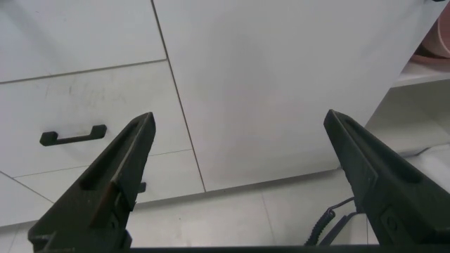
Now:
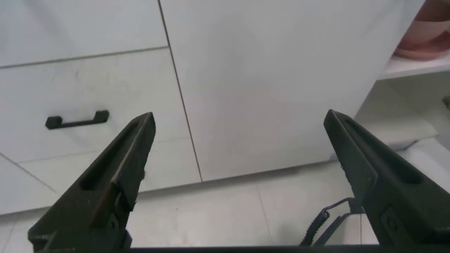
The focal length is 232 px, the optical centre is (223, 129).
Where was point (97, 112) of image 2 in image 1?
[94, 126]
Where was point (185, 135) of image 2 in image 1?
[187, 148]
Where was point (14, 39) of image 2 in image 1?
[1, 55]
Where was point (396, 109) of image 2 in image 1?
[407, 113]
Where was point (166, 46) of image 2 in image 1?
[165, 59]
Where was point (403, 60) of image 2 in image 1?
[419, 67]
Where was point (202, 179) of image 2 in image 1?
[205, 189]
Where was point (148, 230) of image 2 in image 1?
[150, 241]
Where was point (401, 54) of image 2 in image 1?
[415, 59]
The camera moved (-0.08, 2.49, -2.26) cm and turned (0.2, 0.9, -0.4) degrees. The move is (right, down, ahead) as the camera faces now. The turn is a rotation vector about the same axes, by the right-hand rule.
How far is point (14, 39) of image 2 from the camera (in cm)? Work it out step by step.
Match in image 1: (1, 55)
Lens distortion: small
Corrected for the turn = (1, 55) rotated by (-0.2, -0.9, 0.4) degrees = (-5, 53)
Disparity in x = -5 - 14 = -19 px
Pixels from centre = -5 - 223 = -228 px
Depth = (focal length × move right - pixels from centre × move ahead) / disparity = (232 × (-0.08) - (-228) × (-2.26)) / (-19) = (-18.56 - 515.28) / (-19) = -533.84 / (-19) = 28.1 cm
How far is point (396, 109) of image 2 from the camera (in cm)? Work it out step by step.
Match in image 1: (407, 113)
Lens distortion: small
Corrected for the turn = (407, 113) rotated by (-0.2, -0.9, 0.4) degrees = (401, 115)
Disparity in y = 115 - 109 = 6 px, too small to triangulate
Depth ≈ 78.8 cm
